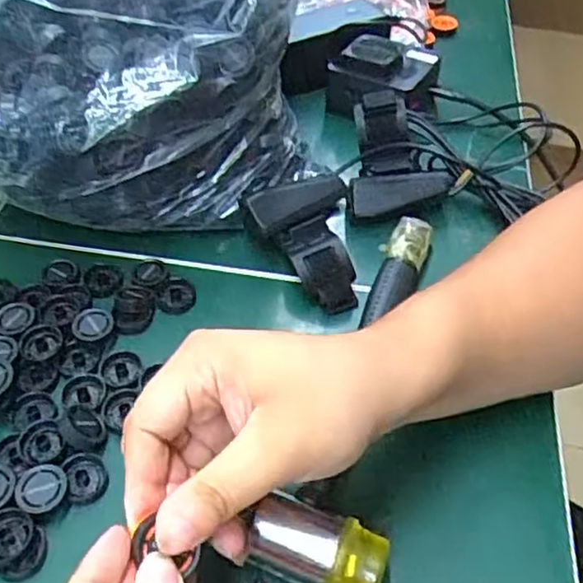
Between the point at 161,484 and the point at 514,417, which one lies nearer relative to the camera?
the point at 161,484

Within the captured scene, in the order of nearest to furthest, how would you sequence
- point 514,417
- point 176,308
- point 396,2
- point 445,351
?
point 445,351 → point 514,417 → point 176,308 → point 396,2

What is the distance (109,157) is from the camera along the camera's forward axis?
377 millimetres

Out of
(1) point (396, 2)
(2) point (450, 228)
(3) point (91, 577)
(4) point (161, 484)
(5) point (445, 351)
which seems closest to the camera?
(3) point (91, 577)

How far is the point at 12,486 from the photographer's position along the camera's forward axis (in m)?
0.326

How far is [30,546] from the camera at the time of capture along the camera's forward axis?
31.6 centimetres

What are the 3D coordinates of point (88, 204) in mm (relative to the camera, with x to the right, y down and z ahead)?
(-129, -55, 409)

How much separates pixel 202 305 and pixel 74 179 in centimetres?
11.4

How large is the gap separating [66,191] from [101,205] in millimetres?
25

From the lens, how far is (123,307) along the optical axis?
40.9 centimetres

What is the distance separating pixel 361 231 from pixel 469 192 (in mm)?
89

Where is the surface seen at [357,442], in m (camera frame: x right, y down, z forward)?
(0.026, 0.060, 0.274)

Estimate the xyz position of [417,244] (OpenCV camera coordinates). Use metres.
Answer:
(0.083, -0.032, 0.447)

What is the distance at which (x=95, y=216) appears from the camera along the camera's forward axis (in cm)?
42.3

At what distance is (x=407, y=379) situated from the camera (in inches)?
11.32

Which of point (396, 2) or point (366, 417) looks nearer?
point (366, 417)

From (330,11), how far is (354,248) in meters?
0.248

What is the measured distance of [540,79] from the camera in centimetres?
127.8

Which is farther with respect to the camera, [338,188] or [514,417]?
[338,188]

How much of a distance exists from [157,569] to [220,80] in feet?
0.874

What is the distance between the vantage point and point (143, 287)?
42.5 cm

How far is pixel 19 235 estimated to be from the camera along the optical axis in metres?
0.471

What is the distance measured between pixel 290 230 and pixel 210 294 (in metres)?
0.068
